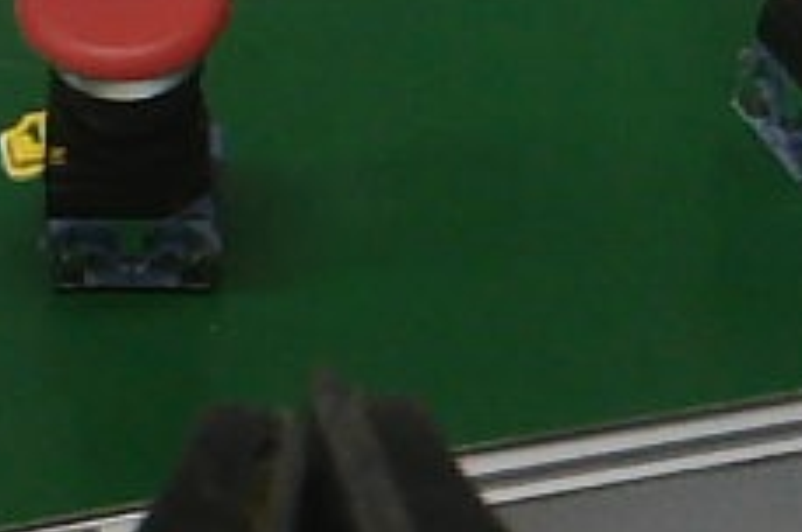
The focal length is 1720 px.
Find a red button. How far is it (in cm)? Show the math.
Position in the image: (120, 5)
Edge pixels: (15, 3), (229, 3)
Span in the image = 229 - 15 = 214 px
Real span ≈ 3.8 cm
Distance = focal length × real span / span in the image = 1720 × 3.8 / 214 = 30.5 cm
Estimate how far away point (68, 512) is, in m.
0.323
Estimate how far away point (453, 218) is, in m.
0.373
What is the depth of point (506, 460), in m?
0.338
